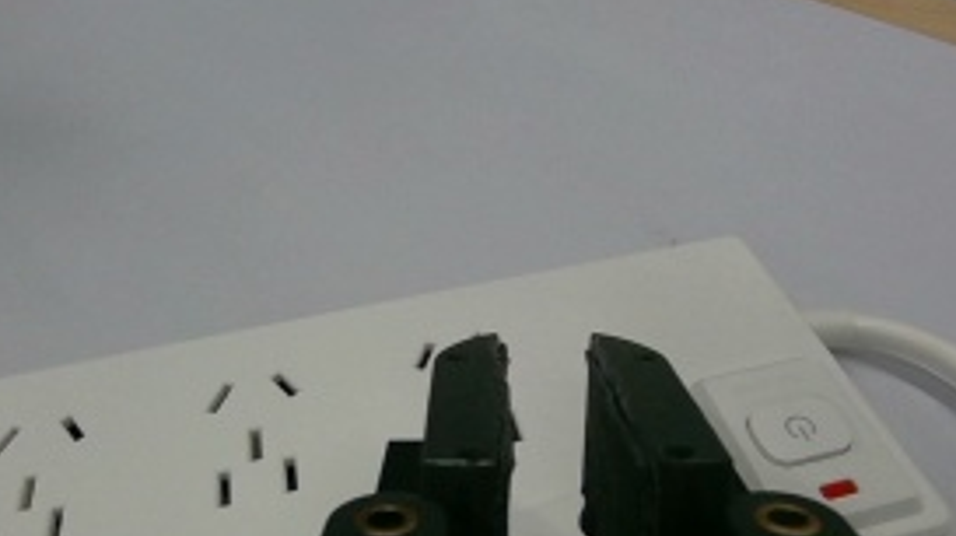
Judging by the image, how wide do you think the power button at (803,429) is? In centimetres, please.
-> 1.7 cm
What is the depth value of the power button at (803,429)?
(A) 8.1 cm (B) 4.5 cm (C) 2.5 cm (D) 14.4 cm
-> (D) 14.4 cm
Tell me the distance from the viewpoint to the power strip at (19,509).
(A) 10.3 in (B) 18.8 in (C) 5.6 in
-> (C) 5.6 in
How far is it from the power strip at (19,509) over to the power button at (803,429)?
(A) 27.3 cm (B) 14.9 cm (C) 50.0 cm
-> (B) 14.9 cm
